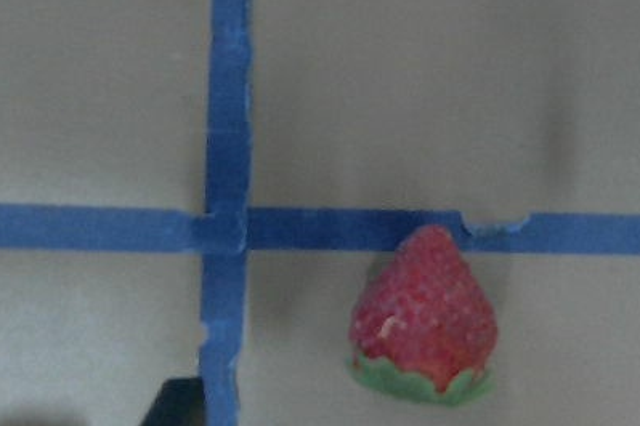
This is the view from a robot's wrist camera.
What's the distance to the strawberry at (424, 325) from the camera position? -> About 14.7 cm
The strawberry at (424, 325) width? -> About 2.8 cm
